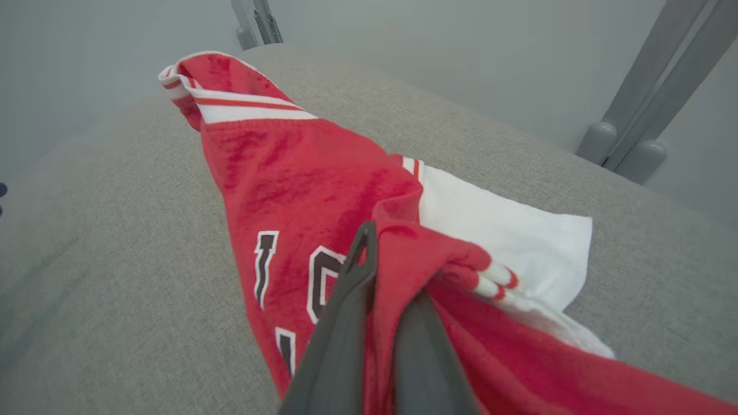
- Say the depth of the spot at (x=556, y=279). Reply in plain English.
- The distance from the camera to the spot at (x=556, y=279) comes out to 15.9 cm.
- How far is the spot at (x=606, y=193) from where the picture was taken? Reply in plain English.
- The image puts the spot at (x=606, y=193) at a depth of 20.4 cm.
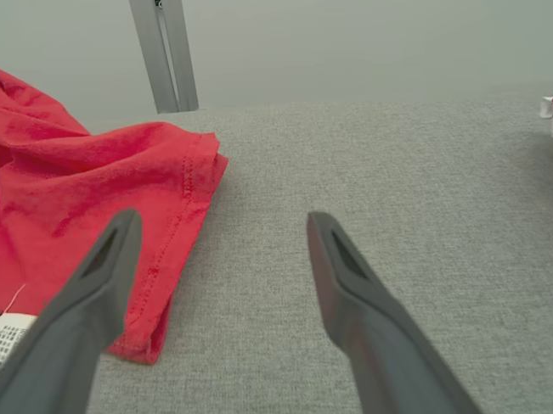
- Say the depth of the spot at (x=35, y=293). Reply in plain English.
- The distance from the camera to the spot at (x=35, y=293) comes out to 19.4 cm.
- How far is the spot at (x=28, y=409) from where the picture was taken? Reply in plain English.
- The image puts the spot at (x=28, y=409) at a depth of 5.5 cm.
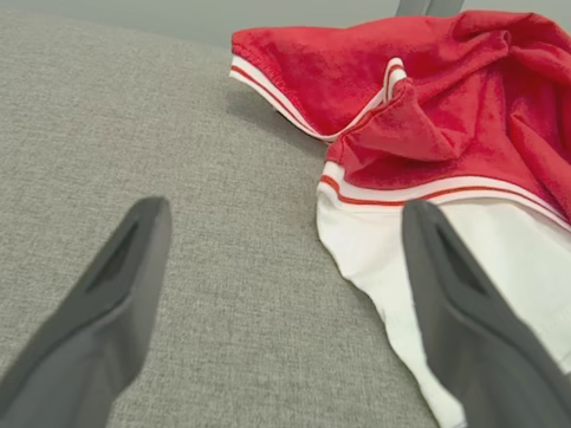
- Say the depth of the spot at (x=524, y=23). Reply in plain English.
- The distance from the camera to the spot at (x=524, y=23) comes out to 33.5 cm.
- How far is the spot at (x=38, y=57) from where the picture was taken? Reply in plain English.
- The image puts the spot at (x=38, y=57) at a depth of 34.8 cm.
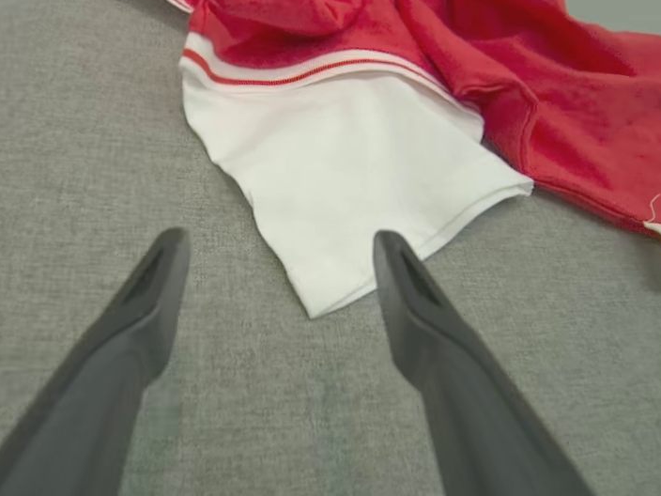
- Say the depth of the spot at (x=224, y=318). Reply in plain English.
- The distance from the camera to the spot at (x=224, y=318) comes out to 14.1 cm.
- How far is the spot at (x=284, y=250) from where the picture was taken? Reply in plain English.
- The image puts the spot at (x=284, y=250) at a depth of 16.0 cm.
